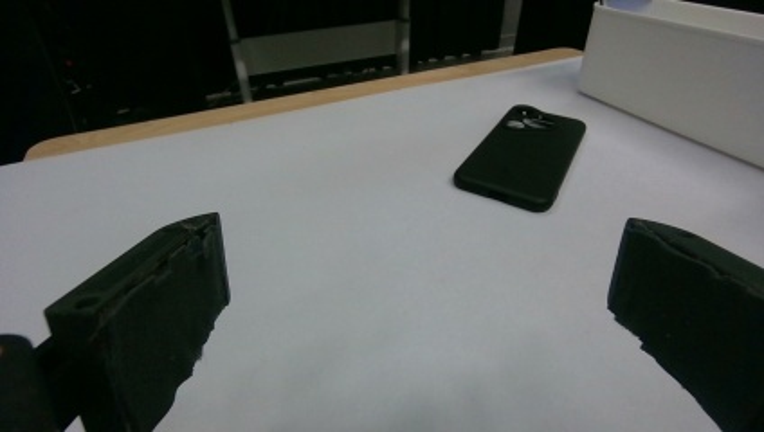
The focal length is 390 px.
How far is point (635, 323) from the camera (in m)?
0.08
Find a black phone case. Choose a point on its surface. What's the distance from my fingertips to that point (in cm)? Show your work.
Where the fingertips would meet: pixel (415, 242), depth ~ 11.4 cm
Black phone case: pixel (523, 155), depth ~ 33.0 cm
Ahead = object depth - fingertip depth = 33.0 - 11.4 = 21.6 cm
Right of the fingertips ~ 11.0 cm
Down from the fingertips ~ -5.9 cm
Straight-line distance = sqrt(ahead**2 + right**2 + down**2) = sqrt(21.6**2 + 11.0**2 + (-5.9)**2) = 24.9 cm
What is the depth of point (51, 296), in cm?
22.4
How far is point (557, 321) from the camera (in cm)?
21.0
